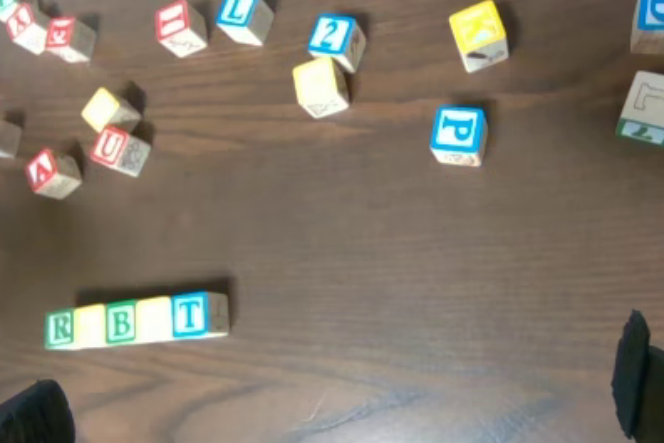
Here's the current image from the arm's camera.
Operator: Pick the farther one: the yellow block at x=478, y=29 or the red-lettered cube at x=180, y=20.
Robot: The red-lettered cube, by depth.
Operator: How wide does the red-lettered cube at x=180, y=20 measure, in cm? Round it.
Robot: That'd be about 4 centimeters.
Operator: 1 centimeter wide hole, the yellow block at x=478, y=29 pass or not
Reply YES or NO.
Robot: NO
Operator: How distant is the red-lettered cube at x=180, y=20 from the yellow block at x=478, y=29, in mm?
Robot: roughly 241 millimeters
